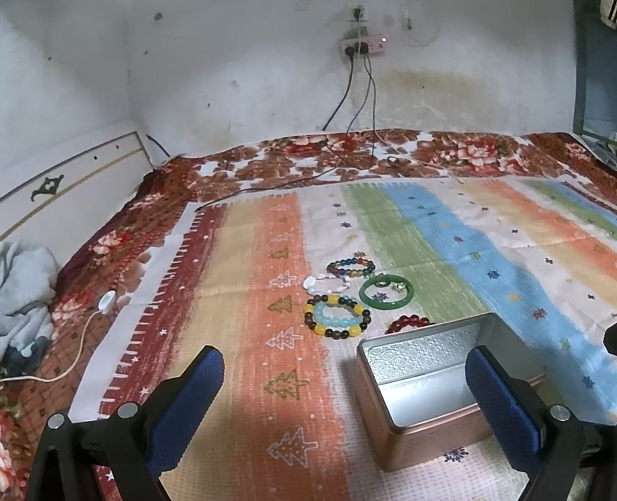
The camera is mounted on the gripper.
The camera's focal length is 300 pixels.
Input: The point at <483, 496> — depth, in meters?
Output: 0.143 m.
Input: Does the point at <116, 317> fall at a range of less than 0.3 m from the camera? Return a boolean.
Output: False
